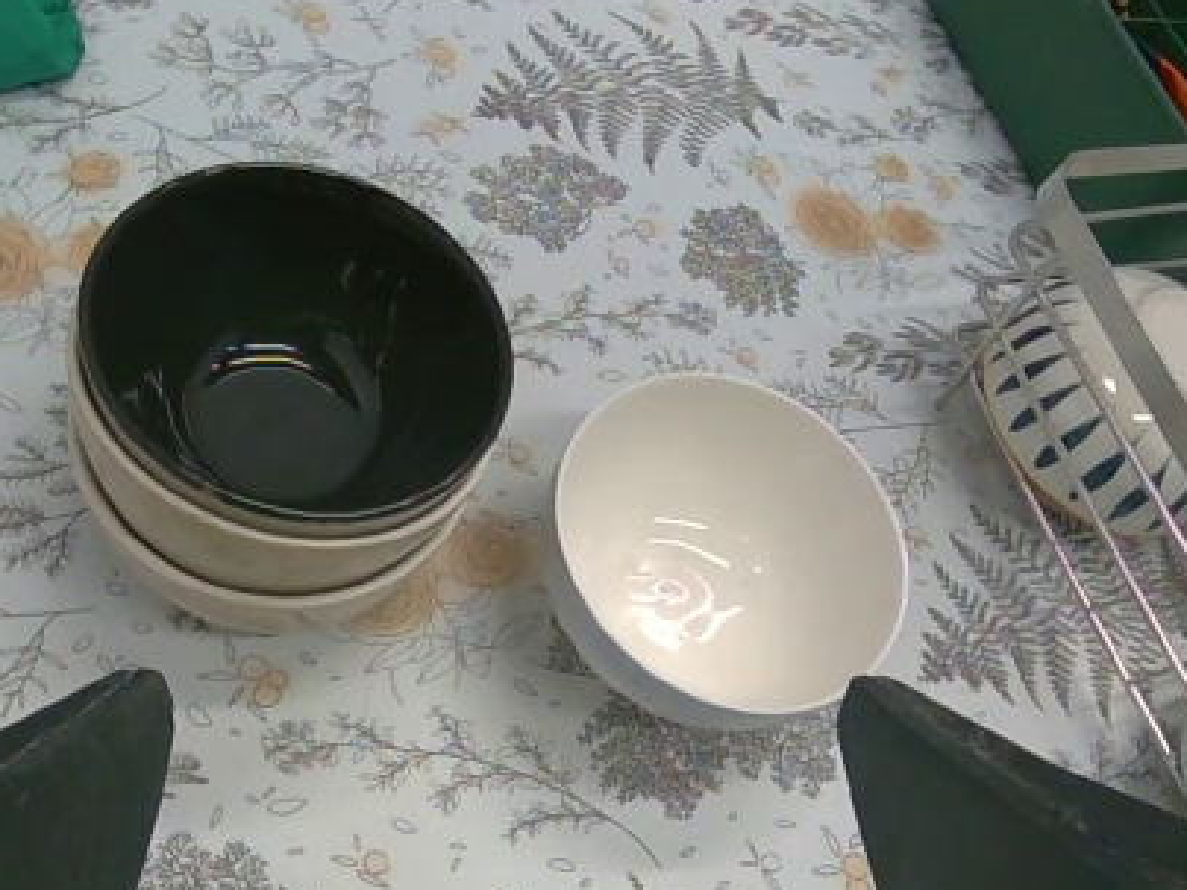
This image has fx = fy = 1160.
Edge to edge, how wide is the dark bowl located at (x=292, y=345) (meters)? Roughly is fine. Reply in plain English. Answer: In reality, the dark bowl located at (x=292, y=345) is 0.11 m wide.
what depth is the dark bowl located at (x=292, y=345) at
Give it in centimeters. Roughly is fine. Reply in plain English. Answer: In this image, the depth of the dark bowl located at (x=292, y=345) is roughly 34 cm.
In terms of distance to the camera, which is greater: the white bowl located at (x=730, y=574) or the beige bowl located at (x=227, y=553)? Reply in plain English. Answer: Of the white bowl located at (x=730, y=574) and the beige bowl located at (x=227, y=553), the one with the larger depth is the white bowl.
